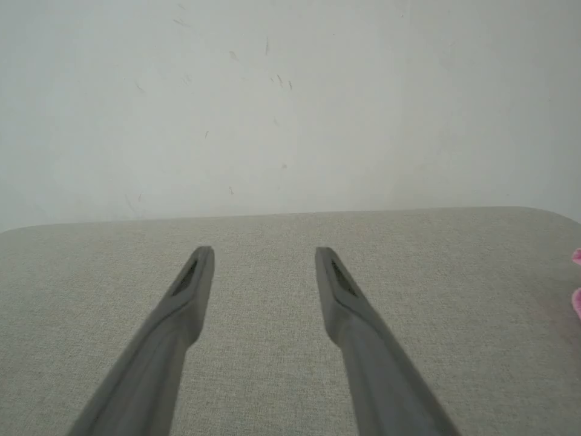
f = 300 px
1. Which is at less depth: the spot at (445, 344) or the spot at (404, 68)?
spot at (445, 344)
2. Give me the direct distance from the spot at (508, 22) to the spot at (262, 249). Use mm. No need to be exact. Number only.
508
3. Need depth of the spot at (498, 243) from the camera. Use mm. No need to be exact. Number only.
370
